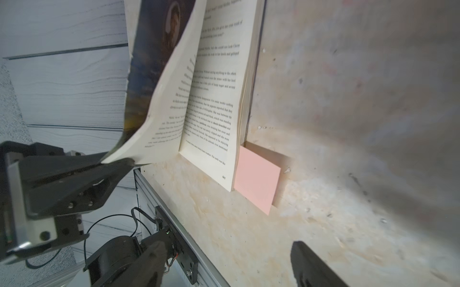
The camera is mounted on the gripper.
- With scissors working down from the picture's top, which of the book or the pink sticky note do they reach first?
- The book
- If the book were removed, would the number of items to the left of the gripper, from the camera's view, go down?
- Yes
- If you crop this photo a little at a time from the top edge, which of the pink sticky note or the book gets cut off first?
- The book
